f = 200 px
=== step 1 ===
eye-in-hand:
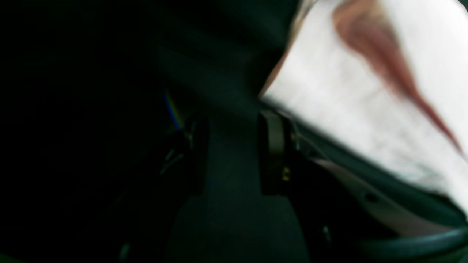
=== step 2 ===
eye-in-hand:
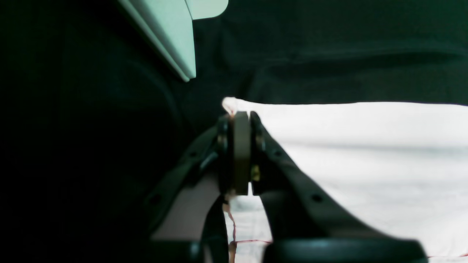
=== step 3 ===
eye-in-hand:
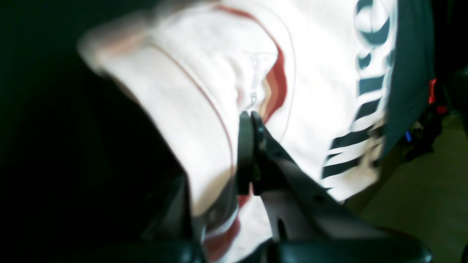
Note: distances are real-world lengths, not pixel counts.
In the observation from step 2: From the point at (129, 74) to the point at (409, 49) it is 0.372 meters.
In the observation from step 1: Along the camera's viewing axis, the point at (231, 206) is 0.161 meters out.
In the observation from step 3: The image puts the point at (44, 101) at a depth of 0.093 meters.
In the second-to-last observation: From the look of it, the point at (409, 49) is 0.278 meters from the camera.
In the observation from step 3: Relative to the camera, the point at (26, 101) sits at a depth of 0.090 meters.
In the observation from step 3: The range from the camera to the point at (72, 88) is 0.098 meters.
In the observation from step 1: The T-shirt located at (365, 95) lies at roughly 0.202 meters from the camera.
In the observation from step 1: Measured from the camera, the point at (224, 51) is 0.176 meters away.
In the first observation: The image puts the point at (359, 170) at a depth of 0.186 meters.
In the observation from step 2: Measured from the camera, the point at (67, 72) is 0.164 meters away.
